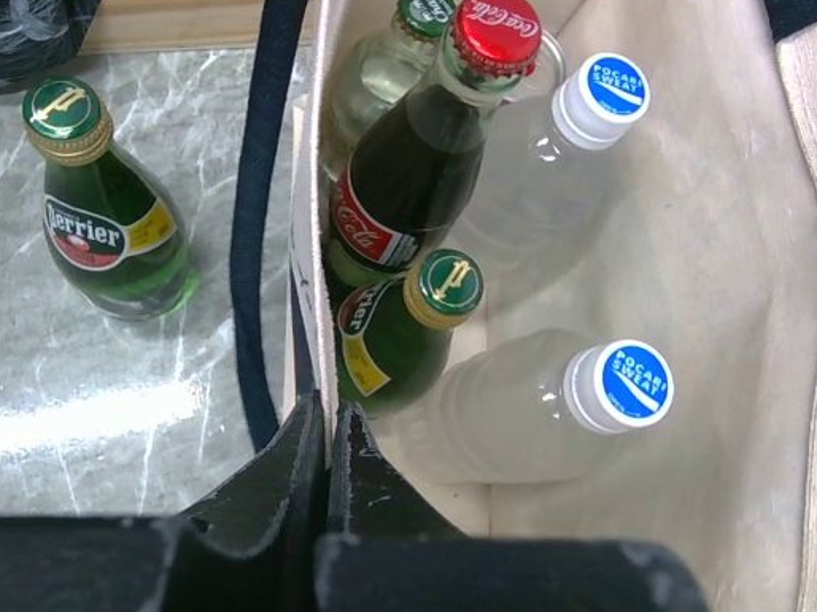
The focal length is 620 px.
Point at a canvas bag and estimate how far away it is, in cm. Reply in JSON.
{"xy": [728, 263], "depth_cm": 24.0}
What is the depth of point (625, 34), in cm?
28.5
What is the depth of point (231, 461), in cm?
37.5
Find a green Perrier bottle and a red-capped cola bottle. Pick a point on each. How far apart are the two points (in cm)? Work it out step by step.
Green Perrier bottle: pixel (396, 323), depth ≈ 25.7 cm
Red-capped cola bottle: pixel (406, 183), depth ≈ 24.7 cm
Gap in the image plane ≈ 5.5 cm
Depth gap = 25.7 - 24.7 = 1.0 cm
Distance = √(gap in the image plane² + depth gap²) = √(5.5² + 1.0²) = 5.6 cm
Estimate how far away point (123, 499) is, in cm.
35.9
